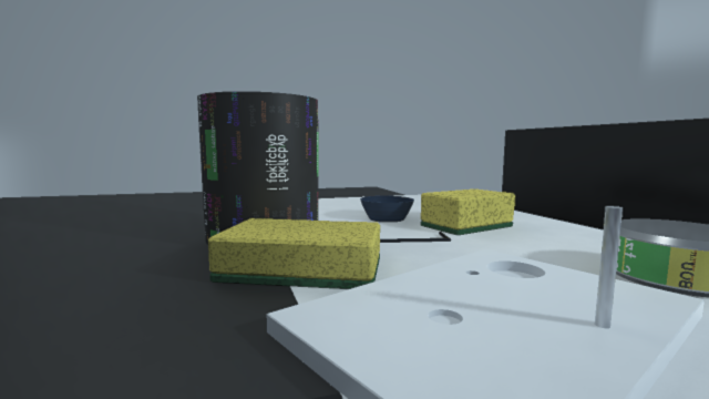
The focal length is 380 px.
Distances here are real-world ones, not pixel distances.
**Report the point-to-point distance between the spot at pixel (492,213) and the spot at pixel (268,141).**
253 mm

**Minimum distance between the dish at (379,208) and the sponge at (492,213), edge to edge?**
20 mm

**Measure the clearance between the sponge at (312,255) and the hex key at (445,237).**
49 mm

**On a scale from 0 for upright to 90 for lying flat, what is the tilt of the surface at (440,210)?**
0°

